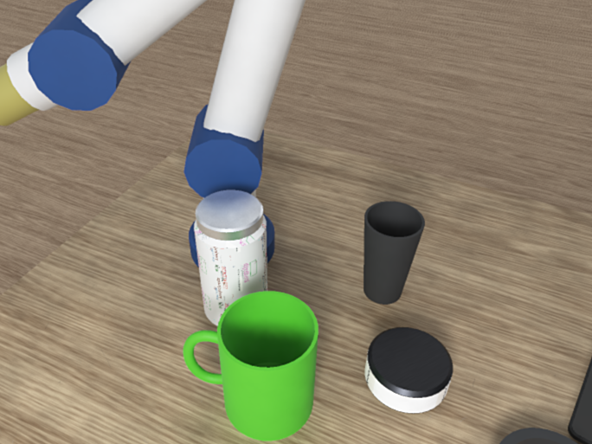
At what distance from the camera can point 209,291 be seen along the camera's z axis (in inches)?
23.05

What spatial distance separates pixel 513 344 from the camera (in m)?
0.61

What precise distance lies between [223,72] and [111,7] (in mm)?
117

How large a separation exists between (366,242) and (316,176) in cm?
26.7

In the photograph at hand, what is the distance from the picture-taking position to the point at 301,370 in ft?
1.54

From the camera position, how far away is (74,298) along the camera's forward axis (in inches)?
25.61

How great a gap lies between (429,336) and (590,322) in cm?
21.2

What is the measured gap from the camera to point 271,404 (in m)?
0.48

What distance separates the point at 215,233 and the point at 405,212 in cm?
22.4

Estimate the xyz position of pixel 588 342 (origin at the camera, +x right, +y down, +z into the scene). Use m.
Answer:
(0.326, 0.134, 0.616)

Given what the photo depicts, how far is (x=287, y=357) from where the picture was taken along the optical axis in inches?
22.44

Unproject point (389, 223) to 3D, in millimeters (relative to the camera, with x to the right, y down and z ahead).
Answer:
(109, 2, 639)

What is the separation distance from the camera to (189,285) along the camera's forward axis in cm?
67.1

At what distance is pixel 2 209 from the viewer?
1858 mm
